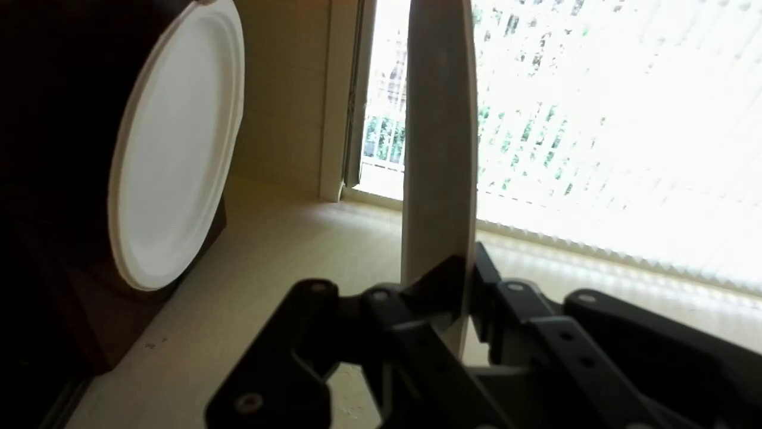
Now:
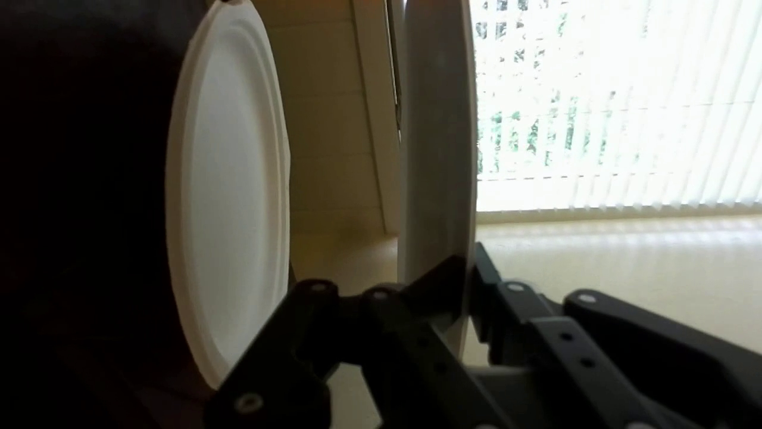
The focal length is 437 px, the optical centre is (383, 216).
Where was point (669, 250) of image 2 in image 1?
[535, 270]
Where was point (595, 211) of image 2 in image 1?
[494, 224]
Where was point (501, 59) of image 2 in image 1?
hidden
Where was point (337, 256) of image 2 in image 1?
[271, 205]
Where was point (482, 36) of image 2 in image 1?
hidden
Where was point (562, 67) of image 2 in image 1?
[494, 100]
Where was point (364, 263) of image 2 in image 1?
[291, 217]
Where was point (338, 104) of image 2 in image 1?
[302, 77]
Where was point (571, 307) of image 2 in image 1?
on the gripper
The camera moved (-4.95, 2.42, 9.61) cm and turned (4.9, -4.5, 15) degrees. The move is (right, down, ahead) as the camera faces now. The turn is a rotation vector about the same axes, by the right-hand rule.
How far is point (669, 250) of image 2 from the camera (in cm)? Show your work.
Match in image 1: (535, 270)
Lens distortion: small
Corrected for the turn = (535, 270) rotated by (-4.9, 4.5, -15) degrees = (590, 263)
Disparity in x = 590 − 669 = -79 px
Pixels from centre = 590 − 383 = 207 px
Depth = (focal length × move right − pixels from centre × move ahead) ÷ disparity = (437 × (-4.95) − 207 × 9.61) ÷ (-79) = (-2163.15 − 1989.27) ÷ (-79) = -4152.42 ÷ (-79) = 52.6 cm
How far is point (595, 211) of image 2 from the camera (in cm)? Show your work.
Match in image 1: (494, 224)
Lens distortion: small
Corrected for the turn = (494, 224) rotated by (-4.9, 4.5, -15) degrees = (534, 227)
Disparity in x = 534 − 595 = -61 px
Pixels from centre = 534 − 383 = 151 px
Depth = (focal length × move right − pixels from centre × move ahead) ÷ disparity = (437 × (-4.95) − 151 × 9.61) ÷ (-61) = (-2163.15 − 1451.11) ÷ (-61) = -3614.26 ÷ (-61) = 59.3 cm
